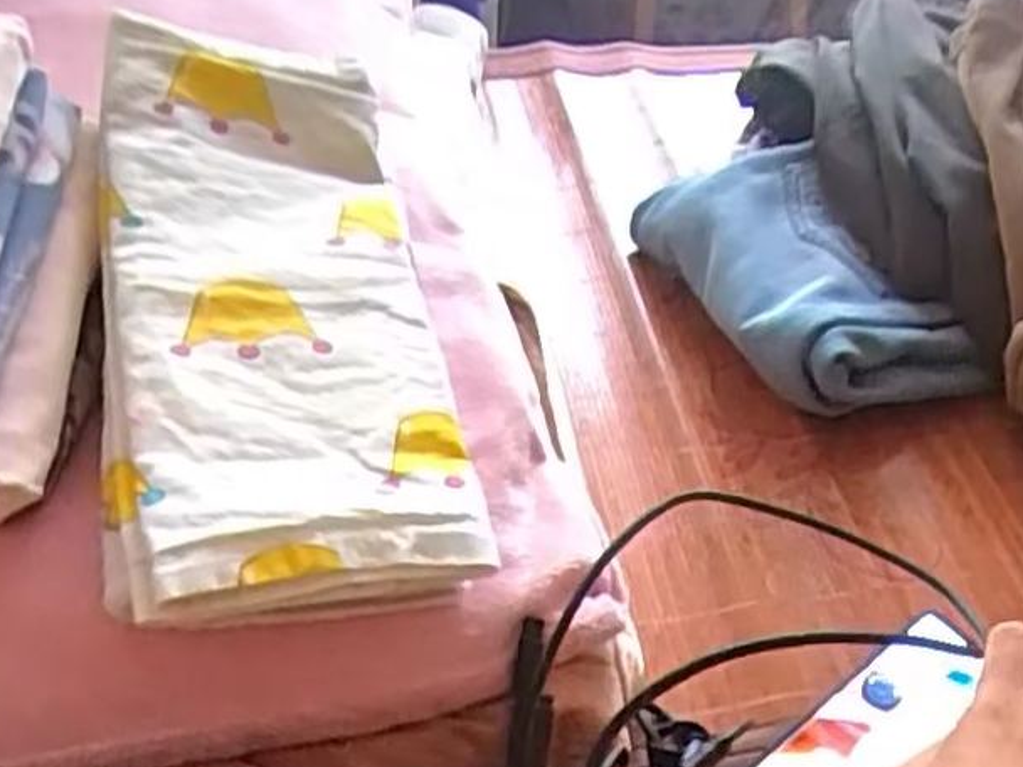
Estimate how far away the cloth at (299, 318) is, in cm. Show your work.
Edge pixels: (172, 24), (213, 626)
Real span ≈ 25.7 cm
Span in pixels = √((213 - 172)² + (626 - 24)²) = 603 px
Focal length ≈ 1180 px
Distance from the camera = focal length × real span / span in pixels = 1180 × 25.7 / 603 = 50.3 cm
